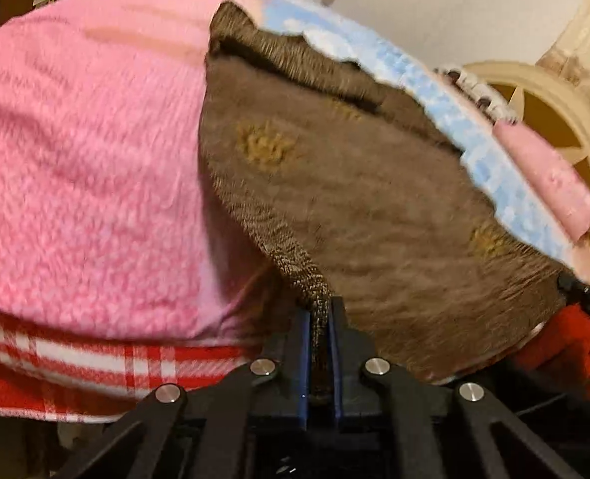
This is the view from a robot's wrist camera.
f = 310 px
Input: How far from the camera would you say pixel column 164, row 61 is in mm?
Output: About 222 mm
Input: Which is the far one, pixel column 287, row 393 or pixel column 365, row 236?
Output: Pixel column 365, row 236
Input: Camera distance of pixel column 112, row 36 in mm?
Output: About 205 mm
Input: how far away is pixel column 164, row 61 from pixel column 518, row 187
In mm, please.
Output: About 773 mm
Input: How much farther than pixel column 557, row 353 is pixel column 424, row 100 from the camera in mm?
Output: About 350 mm
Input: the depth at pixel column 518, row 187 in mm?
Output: About 602 mm
